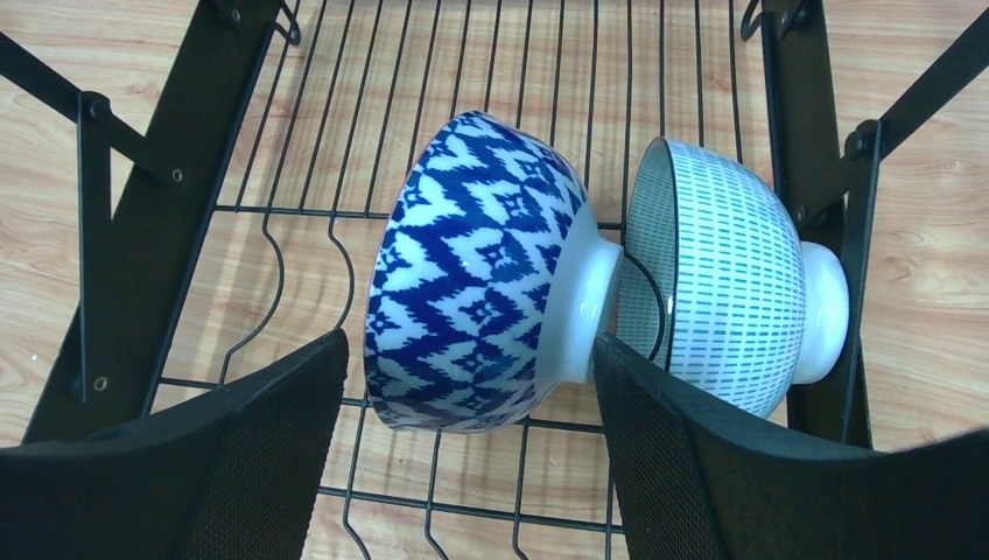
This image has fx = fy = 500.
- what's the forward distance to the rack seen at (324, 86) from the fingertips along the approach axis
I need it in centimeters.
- Around 20.3 cm.
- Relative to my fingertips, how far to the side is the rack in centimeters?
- 9.5 cm left.
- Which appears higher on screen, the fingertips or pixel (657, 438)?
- The fingertips.
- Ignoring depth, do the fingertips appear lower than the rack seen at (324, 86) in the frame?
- Yes.
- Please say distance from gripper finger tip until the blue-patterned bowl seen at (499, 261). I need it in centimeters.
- Around 3.9 cm.
